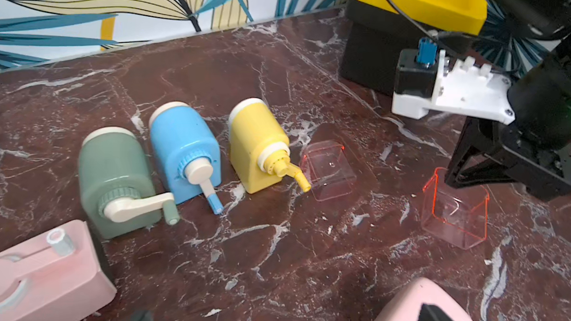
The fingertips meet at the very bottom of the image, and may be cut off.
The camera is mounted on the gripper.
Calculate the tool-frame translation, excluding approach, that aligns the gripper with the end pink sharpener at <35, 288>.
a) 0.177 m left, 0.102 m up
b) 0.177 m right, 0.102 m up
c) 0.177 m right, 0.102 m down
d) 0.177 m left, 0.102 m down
d)
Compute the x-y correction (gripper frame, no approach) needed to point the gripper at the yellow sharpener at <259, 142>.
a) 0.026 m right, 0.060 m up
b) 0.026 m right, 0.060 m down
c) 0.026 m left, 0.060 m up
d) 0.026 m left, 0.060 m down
d)
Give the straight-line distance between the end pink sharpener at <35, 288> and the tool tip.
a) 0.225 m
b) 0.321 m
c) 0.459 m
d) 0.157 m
a)
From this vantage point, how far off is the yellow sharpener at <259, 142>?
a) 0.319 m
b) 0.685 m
a)
